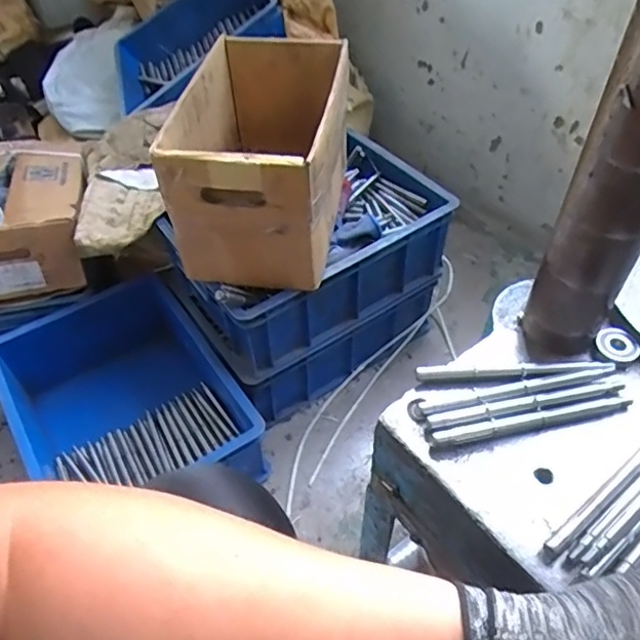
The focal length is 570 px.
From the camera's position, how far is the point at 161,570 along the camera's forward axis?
27.4 centimetres

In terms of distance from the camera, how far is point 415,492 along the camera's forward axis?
18.40 inches

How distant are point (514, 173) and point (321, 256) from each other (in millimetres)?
635

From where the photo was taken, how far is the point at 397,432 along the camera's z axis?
0.45 meters

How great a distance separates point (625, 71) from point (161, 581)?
0.38 m

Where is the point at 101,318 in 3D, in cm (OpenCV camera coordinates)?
(-37.0, -0.3, 96.9)

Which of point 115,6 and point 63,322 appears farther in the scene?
point 115,6

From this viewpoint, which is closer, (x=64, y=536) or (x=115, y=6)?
(x=64, y=536)

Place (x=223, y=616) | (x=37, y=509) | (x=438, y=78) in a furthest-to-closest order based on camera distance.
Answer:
(x=438, y=78) → (x=37, y=509) → (x=223, y=616)

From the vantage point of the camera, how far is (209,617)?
26.2 centimetres

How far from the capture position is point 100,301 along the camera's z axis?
95.8 cm

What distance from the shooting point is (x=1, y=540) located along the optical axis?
0.899ft

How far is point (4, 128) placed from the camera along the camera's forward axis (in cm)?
133.6

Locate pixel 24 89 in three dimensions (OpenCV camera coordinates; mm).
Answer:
(-781, -608, 1516)

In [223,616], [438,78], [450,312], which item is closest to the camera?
[223,616]

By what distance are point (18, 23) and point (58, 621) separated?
161.5 cm

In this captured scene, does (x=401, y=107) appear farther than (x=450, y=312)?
Yes

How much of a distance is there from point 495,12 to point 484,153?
0.877ft

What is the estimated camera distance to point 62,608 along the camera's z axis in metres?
0.26

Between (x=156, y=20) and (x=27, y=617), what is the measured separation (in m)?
1.31

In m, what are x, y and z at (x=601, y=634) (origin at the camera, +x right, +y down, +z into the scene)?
(0.120, 0.134, 0.244)

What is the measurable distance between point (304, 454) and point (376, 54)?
3.219 feet

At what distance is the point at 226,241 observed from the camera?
726mm
